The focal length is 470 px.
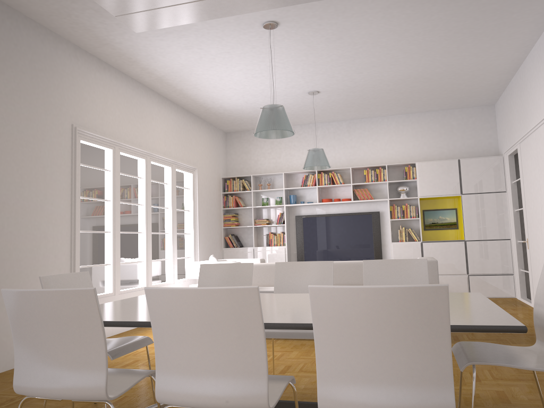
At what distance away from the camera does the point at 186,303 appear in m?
1.79

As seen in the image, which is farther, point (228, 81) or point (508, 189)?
point (508, 189)

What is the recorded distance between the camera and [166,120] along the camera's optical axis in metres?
7.62

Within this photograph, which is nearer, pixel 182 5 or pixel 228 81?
pixel 182 5

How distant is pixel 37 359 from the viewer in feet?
6.67

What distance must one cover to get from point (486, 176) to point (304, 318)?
7.20m

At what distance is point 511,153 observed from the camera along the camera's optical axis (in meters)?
7.72

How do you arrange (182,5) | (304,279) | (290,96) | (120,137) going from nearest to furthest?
(304,279) → (182,5) → (120,137) → (290,96)

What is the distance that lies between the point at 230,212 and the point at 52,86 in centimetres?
527

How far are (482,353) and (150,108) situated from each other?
5.97 meters

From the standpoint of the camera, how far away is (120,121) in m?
6.38

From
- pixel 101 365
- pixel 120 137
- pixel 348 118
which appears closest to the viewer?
pixel 101 365

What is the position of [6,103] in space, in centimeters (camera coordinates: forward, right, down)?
(453, -256, -87)

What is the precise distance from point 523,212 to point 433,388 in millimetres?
7351

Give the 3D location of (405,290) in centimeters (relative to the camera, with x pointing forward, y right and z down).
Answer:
(156, 44, 32)

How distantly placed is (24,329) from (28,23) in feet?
12.9

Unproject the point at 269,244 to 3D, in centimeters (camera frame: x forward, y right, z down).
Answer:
(942, -6, 101)

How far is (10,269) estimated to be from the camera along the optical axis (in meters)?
4.45

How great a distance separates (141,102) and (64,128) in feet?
5.84

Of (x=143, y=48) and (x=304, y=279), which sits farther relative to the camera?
(x=143, y=48)

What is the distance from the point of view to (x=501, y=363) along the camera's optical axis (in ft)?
7.27

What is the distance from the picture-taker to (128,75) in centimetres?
661

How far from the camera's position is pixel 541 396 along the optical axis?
2.58m
